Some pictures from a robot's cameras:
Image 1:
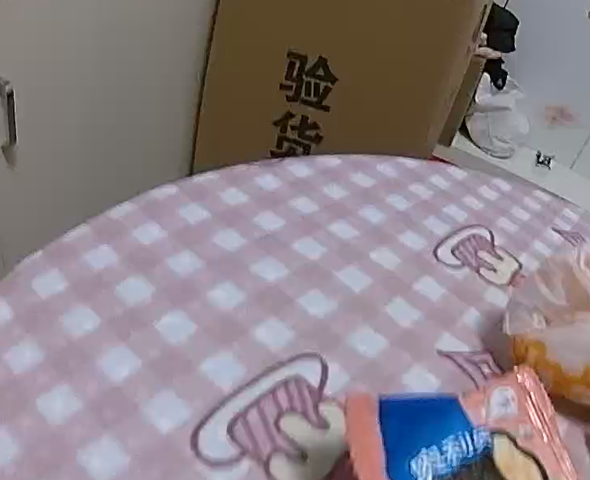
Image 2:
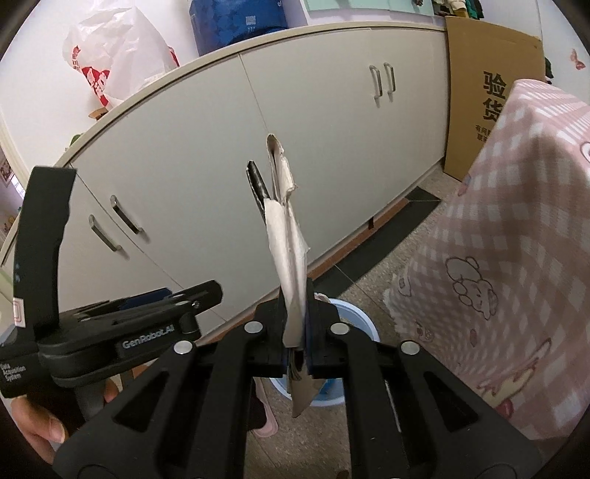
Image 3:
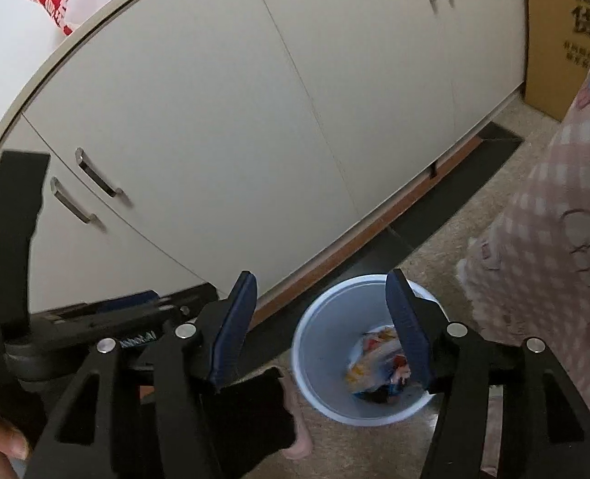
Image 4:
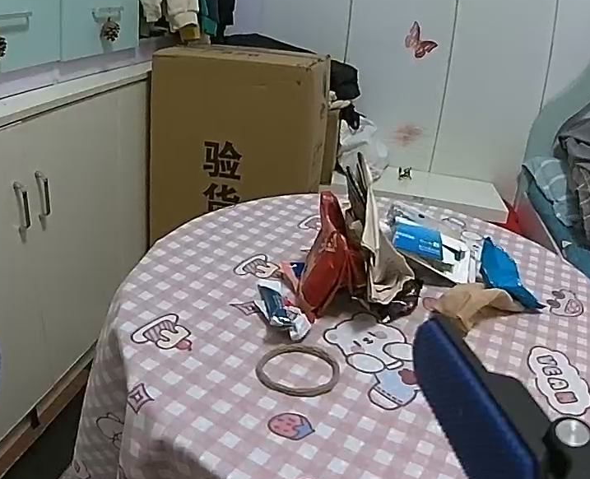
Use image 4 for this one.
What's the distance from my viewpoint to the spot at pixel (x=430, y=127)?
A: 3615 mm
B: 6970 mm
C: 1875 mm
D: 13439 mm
C

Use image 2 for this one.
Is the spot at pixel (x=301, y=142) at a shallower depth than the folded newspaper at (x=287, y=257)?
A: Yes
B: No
B

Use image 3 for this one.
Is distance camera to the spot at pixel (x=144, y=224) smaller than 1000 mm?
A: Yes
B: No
A

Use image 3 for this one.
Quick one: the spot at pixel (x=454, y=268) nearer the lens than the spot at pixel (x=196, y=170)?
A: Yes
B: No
B

